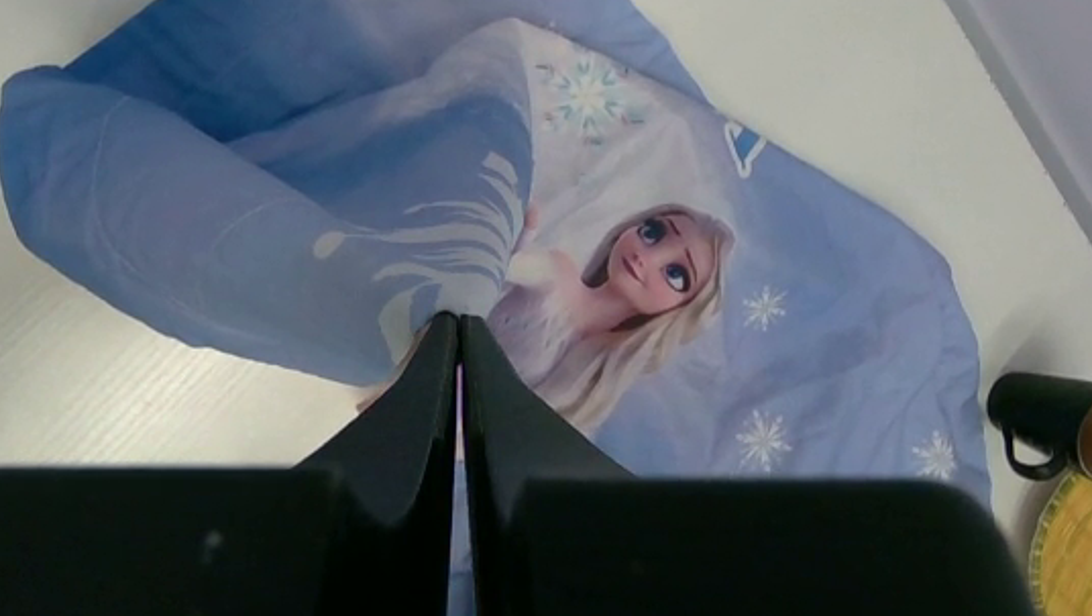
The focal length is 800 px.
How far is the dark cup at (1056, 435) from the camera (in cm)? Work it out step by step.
Real size ~ 6.9 cm
Endpoints: (1054, 475), (1059, 377)
Apparent size = sqrt((1059 - 1054)**2 + (475 - 377)**2) = 98 px
Distance from the camera = focal length * real size / apparent size = 800 * 6.9 / 98 = 56.3 cm
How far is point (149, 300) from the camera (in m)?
0.258
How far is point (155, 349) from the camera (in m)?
0.433
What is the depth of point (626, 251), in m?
0.503
